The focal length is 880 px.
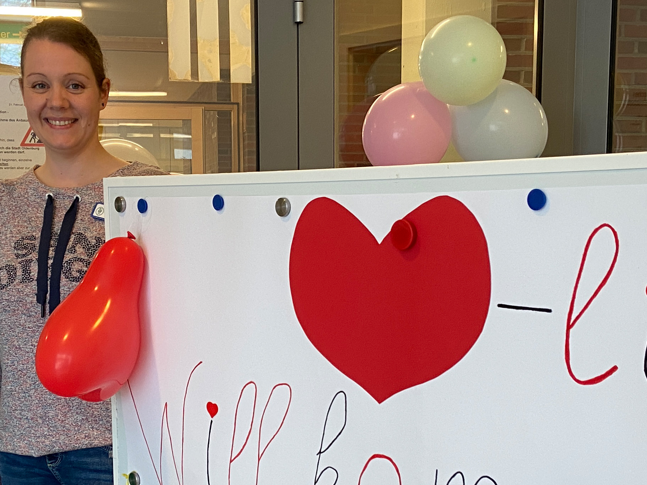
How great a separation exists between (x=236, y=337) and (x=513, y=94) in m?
0.72

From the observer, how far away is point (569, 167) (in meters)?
0.79

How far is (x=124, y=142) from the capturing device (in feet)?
6.87

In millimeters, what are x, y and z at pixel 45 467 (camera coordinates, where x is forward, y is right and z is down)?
(1441, -470, 379)

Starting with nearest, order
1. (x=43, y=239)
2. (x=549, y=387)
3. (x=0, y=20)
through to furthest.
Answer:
1. (x=549, y=387)
2. (x=43, y=239)
3. (x=0, y=20)

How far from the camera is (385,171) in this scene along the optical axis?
943 mm

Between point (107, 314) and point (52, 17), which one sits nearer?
point (107, 314)

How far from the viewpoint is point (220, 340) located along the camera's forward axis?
110 centimetres

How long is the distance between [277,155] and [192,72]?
0.29 metres

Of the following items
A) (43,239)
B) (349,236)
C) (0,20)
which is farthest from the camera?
(0,20)

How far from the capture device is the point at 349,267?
3.18 ft

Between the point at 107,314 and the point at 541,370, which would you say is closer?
the point at 541,370

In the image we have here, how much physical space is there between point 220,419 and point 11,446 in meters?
0.53

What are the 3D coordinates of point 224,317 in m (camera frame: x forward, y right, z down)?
(1.10, -0.13, 0.09)

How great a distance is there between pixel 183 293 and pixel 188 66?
113 cm

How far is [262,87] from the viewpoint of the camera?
2.15 meters

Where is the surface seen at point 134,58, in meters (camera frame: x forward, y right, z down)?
(2.14, -0.45, -0.44)

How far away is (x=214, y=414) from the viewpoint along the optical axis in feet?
3.63

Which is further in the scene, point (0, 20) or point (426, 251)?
point (0, 20)

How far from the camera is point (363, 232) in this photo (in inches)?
37.8

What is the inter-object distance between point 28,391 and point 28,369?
0.12 ft

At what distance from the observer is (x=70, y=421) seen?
1.41 meters

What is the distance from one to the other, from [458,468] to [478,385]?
0.09 m
